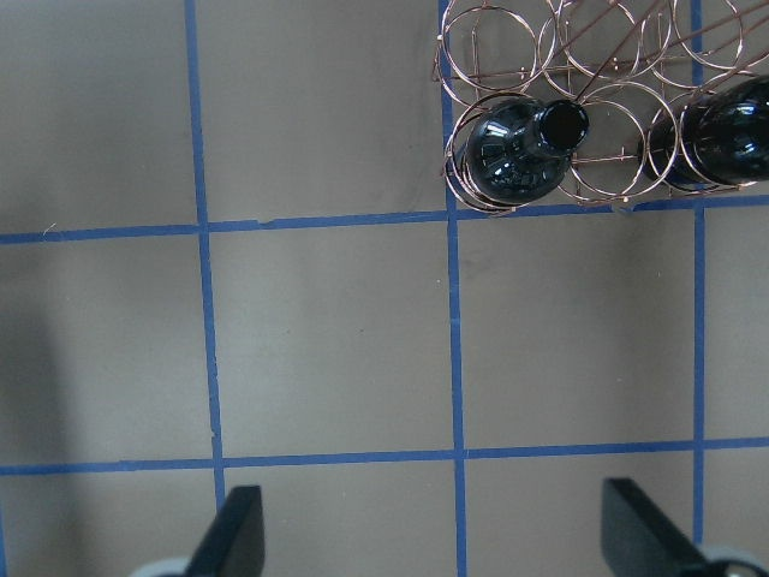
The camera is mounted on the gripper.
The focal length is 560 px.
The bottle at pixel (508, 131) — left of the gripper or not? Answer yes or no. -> no
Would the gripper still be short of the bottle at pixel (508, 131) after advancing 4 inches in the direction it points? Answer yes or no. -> yes
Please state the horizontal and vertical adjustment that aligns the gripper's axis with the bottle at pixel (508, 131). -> right by 2.6 inches, up by 5.6 inches
